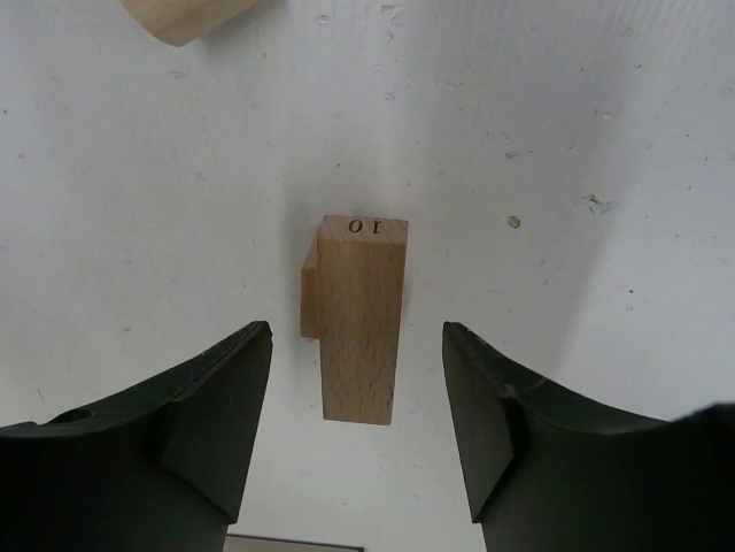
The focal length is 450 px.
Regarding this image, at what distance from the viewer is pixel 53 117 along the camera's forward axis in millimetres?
150

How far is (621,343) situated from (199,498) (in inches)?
6.61

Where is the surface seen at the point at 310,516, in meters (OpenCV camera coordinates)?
(-0.038, 0.150, 0.285)

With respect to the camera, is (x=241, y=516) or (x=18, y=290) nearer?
(x=18, y=290)

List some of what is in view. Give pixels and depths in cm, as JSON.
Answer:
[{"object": "pale tan wooden bar", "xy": [362, 328], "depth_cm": 13.5}]

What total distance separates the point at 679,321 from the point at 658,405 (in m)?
0.049

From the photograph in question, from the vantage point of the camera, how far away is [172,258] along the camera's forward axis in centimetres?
17.9

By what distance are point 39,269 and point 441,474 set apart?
219 mm

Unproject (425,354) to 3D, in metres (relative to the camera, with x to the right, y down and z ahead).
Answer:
(0.024, 0.032, 0.197)

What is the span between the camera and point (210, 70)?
137 millimetres

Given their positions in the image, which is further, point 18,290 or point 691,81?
point 18,290

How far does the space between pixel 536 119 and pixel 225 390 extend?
118 millimetres

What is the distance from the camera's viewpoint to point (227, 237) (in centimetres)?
17.1

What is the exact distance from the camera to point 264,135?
0.148 meters

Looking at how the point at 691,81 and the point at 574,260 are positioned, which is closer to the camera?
the point at 691,81

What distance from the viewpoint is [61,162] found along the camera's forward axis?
159mm

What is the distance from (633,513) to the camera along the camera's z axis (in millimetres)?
45

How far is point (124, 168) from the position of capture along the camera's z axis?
0.521 feet
